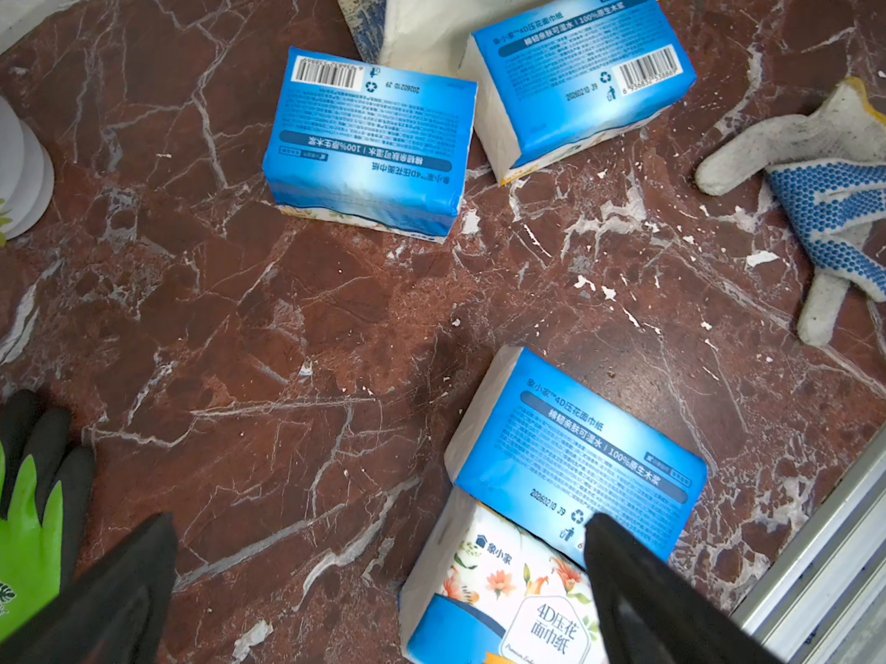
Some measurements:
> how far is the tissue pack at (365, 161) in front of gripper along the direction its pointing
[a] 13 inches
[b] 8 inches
b
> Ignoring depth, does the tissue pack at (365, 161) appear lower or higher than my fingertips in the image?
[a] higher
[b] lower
a
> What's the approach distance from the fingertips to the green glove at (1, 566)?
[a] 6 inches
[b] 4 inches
b
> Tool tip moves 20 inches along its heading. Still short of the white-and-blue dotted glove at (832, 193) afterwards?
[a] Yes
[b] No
b
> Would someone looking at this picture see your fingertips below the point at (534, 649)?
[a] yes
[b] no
b
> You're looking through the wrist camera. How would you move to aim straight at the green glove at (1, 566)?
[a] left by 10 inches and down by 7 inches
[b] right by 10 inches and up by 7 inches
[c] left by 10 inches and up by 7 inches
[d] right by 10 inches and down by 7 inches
a
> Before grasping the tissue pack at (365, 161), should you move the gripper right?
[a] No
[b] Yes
a
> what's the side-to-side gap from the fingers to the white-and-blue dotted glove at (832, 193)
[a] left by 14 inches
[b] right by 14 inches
b
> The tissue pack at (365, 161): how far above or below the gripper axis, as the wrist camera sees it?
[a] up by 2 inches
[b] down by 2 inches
a
